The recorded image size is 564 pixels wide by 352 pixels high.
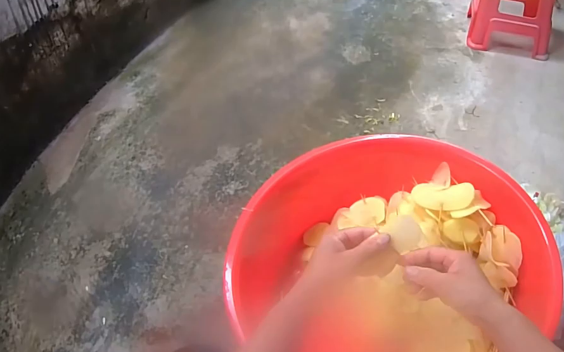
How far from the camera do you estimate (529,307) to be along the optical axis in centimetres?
50.6

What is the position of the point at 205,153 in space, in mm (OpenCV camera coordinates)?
(-274, -75, 1366)

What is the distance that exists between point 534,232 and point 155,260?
3.247 feet

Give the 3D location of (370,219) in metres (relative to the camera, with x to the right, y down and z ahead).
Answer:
(0.161, 0.082, 0.705)

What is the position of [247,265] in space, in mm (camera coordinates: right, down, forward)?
(-60, 143, 618)

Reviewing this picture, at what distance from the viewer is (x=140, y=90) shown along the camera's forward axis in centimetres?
166.9

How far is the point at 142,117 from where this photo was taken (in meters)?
1.549

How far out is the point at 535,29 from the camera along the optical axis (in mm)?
1354

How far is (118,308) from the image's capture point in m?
1.013

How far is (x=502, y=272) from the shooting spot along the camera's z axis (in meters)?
0.568

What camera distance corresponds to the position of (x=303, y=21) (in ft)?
6.047

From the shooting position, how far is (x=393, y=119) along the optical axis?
133.2 cm

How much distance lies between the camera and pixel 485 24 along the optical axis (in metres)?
1.435

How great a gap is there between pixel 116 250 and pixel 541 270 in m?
1.139
